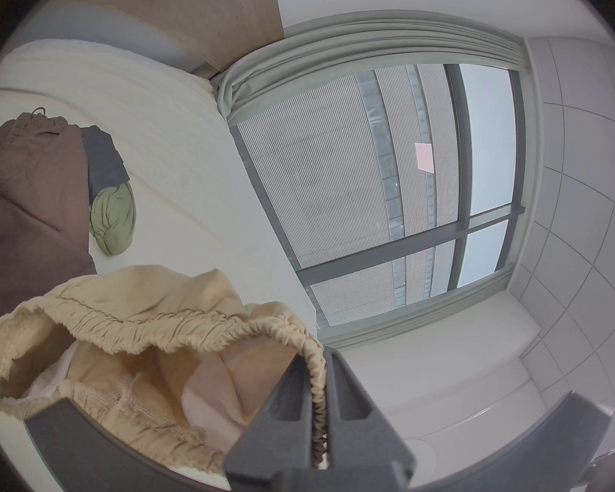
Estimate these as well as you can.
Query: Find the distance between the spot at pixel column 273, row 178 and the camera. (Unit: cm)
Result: 121.0 centimeters, roughly.
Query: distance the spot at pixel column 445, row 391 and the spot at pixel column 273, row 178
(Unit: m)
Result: ~2.496 meters
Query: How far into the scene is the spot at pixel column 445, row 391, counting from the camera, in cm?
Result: Around 121.9 centimeters.
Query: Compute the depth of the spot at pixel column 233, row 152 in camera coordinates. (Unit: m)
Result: 0.911 meters.
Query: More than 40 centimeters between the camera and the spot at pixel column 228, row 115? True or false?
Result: true
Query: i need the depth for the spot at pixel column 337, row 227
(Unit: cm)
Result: Its depth is about 143.1 centimeters.
